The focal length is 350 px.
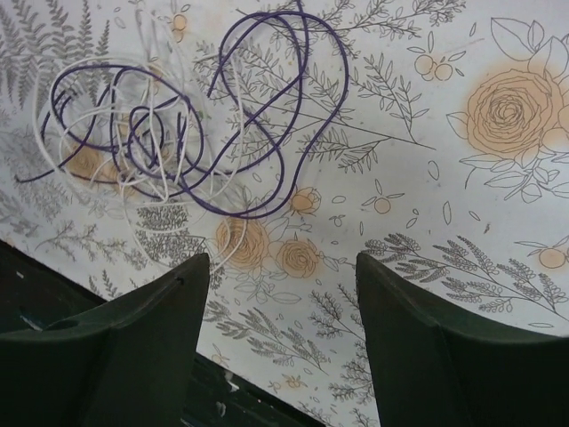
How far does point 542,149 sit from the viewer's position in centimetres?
16.9

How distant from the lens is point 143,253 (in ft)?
0.905

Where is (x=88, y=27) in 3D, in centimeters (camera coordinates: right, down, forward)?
(-13.8, -13.4, 24.3)

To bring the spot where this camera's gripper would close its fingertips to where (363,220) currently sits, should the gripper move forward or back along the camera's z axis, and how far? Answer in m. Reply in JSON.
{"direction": "forward", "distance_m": 0.059}

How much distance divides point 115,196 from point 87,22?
0.406 ft

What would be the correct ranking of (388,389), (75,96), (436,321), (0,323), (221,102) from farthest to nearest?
(0,323)
(75,96)
(221,102)
(388,389)
(436,321)

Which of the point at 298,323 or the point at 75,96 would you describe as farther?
the point at 75,96

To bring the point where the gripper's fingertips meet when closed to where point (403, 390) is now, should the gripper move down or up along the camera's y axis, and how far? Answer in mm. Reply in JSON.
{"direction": "down", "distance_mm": 25}

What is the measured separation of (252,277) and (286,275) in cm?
2.6

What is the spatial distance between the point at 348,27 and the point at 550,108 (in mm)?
107

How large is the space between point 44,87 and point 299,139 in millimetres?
213

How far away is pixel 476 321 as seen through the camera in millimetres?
78

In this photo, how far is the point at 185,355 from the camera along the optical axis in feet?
0.372

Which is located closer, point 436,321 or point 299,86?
point 436,321

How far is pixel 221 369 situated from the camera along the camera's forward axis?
28.2 cm

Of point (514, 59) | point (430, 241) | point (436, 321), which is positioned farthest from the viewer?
point (430, 241)

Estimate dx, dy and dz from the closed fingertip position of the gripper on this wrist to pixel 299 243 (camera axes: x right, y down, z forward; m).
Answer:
(0.011, -0.002, 0.078)

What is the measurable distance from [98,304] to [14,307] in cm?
12.2

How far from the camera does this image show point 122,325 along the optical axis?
2.92 inches

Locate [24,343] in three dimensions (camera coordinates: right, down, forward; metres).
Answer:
(-0.034, 0.016, 0.045)

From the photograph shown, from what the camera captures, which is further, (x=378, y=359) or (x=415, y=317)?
(x=378, y=359)

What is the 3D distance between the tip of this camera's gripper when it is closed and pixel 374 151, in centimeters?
9.0

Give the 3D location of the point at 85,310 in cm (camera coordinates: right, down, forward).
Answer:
(-18.5, 8.6, 32.1)

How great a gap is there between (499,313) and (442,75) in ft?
0.439

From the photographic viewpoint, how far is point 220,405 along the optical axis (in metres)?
0.291

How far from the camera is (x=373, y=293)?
11.9 cm

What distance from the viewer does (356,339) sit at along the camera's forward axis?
0.229m
